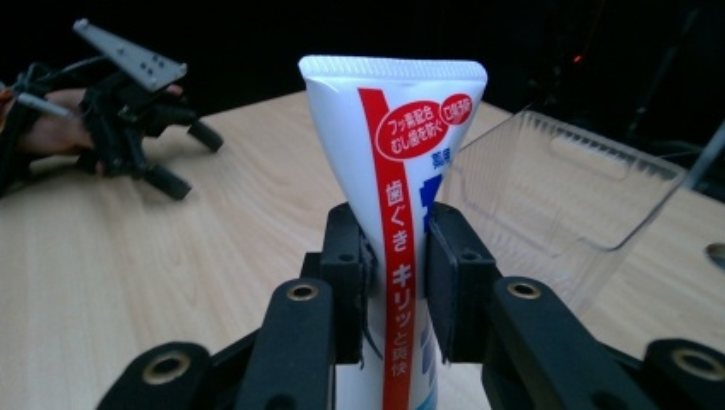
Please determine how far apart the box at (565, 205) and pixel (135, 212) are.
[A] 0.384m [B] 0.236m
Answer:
A
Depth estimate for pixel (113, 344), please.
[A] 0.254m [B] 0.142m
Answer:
A
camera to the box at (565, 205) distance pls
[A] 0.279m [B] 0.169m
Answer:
A
